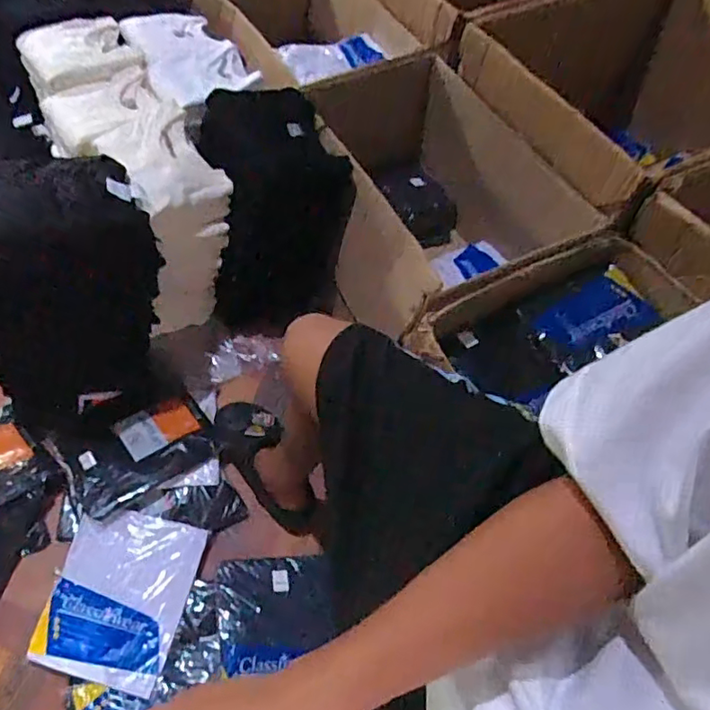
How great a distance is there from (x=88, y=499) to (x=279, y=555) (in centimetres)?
34.4

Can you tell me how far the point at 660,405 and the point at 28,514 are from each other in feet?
3.153

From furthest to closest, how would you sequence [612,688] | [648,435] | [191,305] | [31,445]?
[191,305], [31,445], [612,688], [648,435]

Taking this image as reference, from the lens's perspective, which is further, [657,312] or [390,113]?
[390,113]

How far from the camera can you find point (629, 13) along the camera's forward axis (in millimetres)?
1462

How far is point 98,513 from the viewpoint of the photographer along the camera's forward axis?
892mm

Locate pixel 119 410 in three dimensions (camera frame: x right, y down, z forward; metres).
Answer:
(-0.460, 0.110, 1.031)

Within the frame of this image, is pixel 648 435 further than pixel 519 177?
No

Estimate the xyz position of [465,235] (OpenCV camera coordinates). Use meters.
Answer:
(0.236, -0.266, 1.416)

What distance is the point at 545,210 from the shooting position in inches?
53.68

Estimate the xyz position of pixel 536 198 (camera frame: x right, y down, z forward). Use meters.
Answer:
(0.373, -0.328, 1.351)

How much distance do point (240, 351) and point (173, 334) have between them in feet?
0.466

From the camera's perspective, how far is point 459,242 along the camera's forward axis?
1413mm

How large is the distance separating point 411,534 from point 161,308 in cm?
62.9

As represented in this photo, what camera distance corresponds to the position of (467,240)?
4.659 feet

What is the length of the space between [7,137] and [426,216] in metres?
1.031

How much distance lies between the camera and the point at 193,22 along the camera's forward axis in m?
1.321

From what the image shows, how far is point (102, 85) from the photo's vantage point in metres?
1.110

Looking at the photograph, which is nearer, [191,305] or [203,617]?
[203,617]

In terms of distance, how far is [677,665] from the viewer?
0.300 meters

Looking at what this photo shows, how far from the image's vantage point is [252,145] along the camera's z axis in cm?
115.1

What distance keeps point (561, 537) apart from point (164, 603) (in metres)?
0.729

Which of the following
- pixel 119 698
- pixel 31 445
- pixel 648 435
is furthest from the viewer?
pixel 31 445
